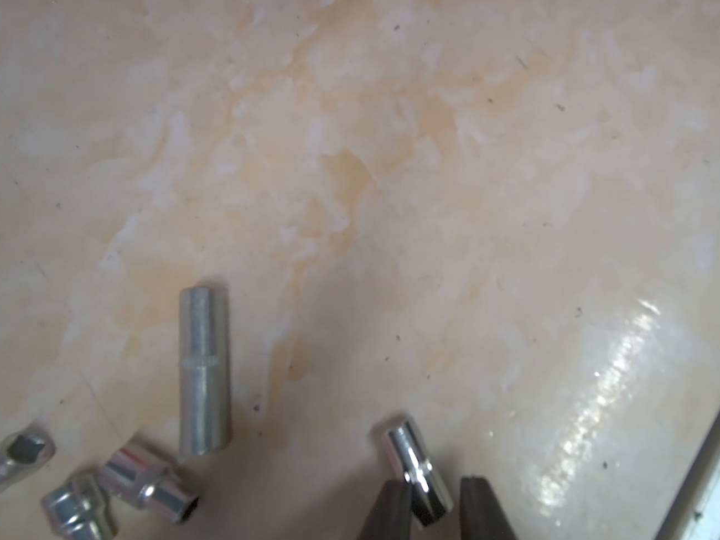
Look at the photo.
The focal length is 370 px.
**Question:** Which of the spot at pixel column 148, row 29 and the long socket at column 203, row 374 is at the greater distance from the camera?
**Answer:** the spot at pixel column 148, row 29

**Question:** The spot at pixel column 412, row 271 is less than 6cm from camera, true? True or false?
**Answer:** false

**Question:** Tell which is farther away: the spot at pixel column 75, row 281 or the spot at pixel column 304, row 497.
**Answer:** the spot at pixel column 75, row 281

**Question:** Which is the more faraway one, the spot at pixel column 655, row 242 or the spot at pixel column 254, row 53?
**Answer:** the spot at pixel column 254, row 53

